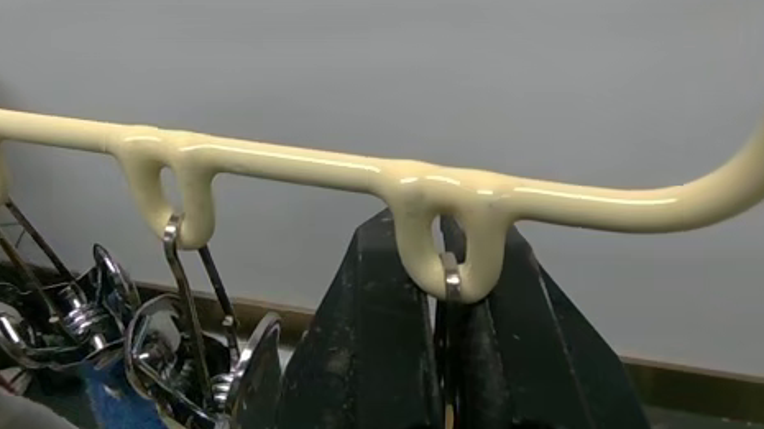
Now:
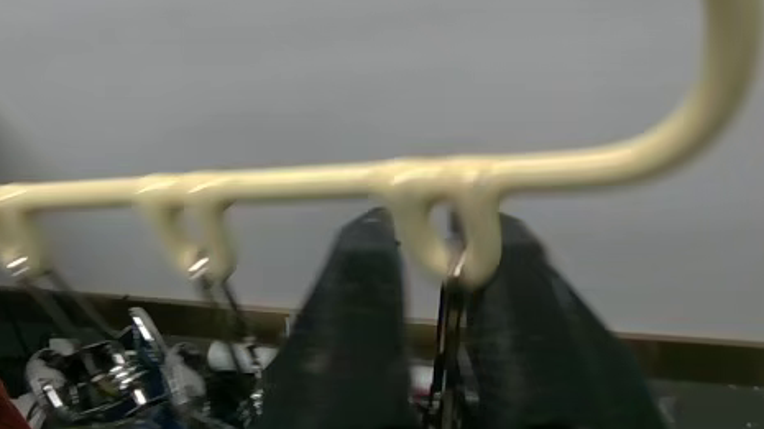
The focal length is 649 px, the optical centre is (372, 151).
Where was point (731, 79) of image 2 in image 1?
moved
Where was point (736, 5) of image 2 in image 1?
moved
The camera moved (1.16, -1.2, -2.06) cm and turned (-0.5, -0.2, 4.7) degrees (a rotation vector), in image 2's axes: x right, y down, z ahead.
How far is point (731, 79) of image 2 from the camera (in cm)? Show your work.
In image 1: it moved, so can't triangulate
Depth by eye ≈ 8.6 cm
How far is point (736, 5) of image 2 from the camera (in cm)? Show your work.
In image 1: it moved, so can't triangulate
Depth by eye ≈ 7.8 cm
